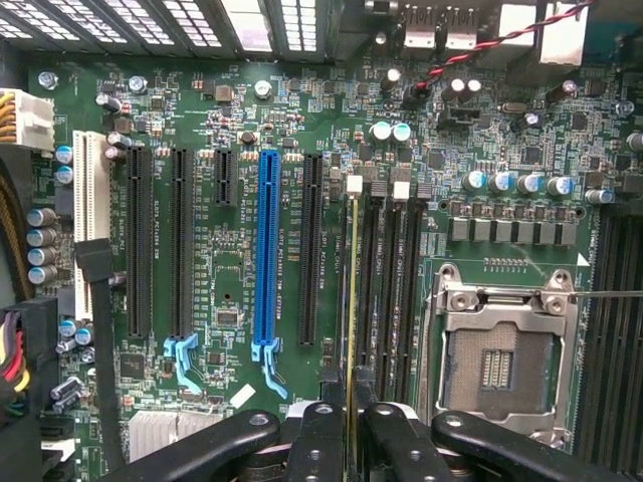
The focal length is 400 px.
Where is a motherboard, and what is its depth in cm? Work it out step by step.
Location: (306, 221)
Endpoints: (39, 268), (592, 262)
Size in pixels = √((592 − 39)² + (268 − 262)²) = 553 px
True size ≈ 26.8 cm
Depth = focal length × true size ÷ size in pixels = 400 × 26.8 ÷ 553 = 19.4 cm
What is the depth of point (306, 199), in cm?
18.2
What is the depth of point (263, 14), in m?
0.141
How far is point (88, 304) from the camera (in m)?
0.181
